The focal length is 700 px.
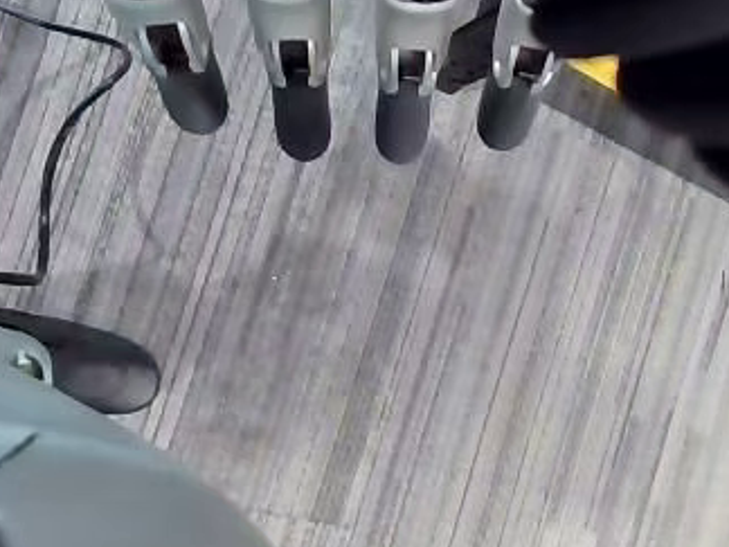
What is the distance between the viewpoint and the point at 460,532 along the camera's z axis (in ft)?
2.321

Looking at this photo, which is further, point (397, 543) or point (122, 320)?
point (397, 543)

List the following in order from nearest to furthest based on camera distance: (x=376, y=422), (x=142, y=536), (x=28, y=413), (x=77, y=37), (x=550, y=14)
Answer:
(x=550, y=14)
(x=142, y=536)
(x=28, y=413)
(x=77, y=37)
(x=376, y=422)

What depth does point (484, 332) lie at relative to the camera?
706 millimetres

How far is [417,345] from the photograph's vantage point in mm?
677

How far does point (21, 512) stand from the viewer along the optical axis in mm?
93

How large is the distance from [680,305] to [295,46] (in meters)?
0.760

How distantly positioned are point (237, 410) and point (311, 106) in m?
0.473

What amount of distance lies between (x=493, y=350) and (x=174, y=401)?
1.040ft

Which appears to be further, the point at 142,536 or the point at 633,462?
the point at 633,462

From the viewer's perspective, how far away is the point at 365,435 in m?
0.660

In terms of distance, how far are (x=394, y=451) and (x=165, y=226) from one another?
0.299 metres

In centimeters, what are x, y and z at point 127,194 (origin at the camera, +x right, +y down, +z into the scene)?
(-18.9, -6.2, 57.3)

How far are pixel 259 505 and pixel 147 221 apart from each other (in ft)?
0.870

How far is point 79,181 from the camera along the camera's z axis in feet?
1.843

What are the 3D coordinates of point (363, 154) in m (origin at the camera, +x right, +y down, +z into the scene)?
(0.000, -0.108, 0.648)

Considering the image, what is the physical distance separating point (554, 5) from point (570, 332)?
0.714 m

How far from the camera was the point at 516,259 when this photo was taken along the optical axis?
71.7 centimetres

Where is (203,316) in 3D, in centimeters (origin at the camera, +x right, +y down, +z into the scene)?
(-13.5, 3.7, 59.7)

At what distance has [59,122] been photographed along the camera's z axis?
21.94 inches

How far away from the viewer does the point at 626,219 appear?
0.771 metres

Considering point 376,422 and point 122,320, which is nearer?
point 122,320

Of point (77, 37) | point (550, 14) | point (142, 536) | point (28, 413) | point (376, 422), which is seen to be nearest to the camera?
point (550, 14)
